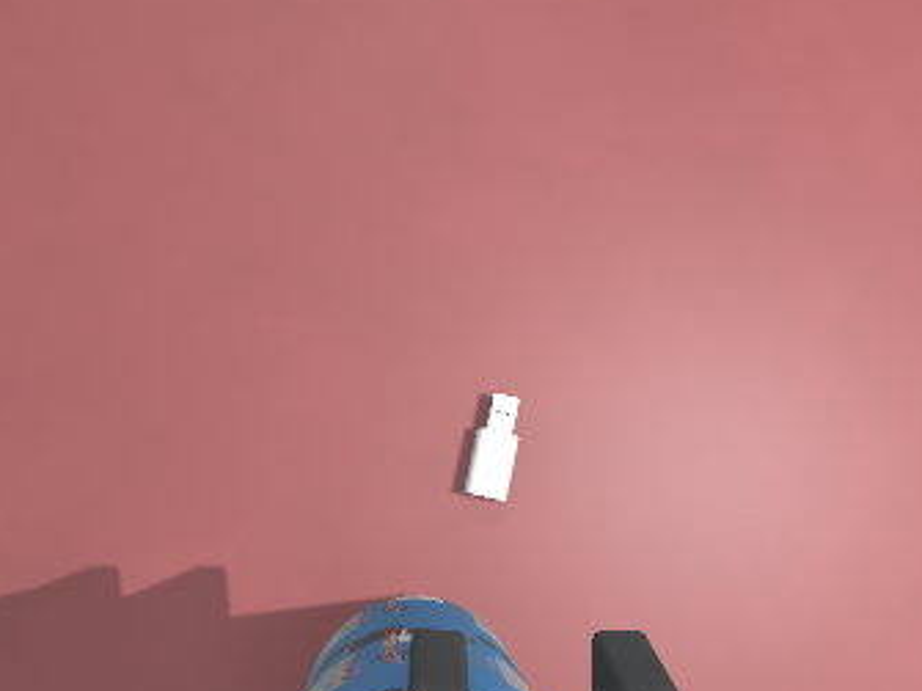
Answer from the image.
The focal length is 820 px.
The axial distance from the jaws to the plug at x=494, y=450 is 14.0 centimeters.
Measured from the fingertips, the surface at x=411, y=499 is 14.7 centimeters away.
